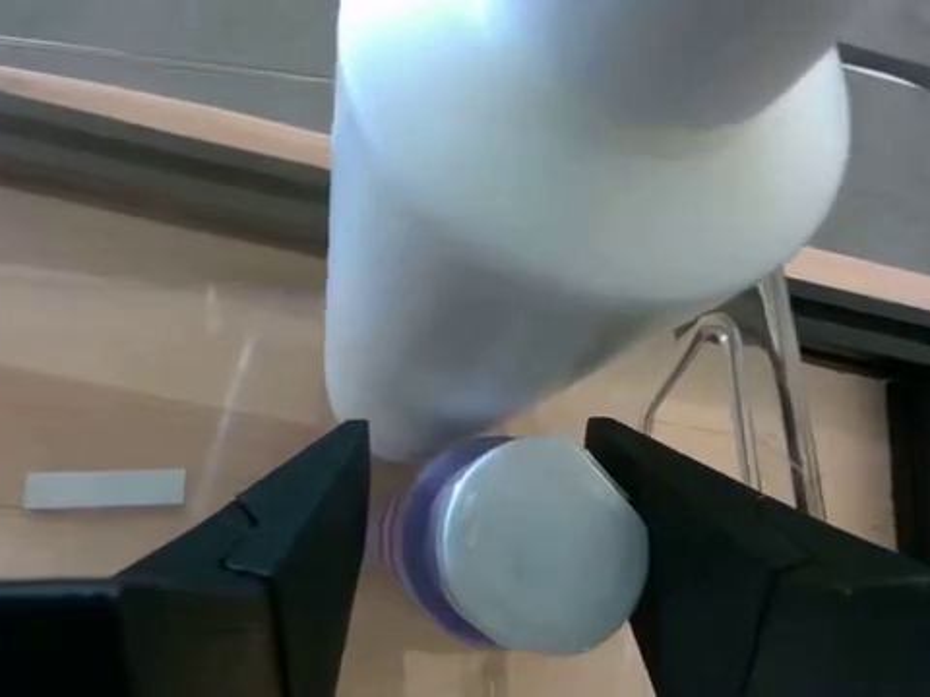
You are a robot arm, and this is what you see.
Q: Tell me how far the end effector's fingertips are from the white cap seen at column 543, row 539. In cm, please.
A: 3cm
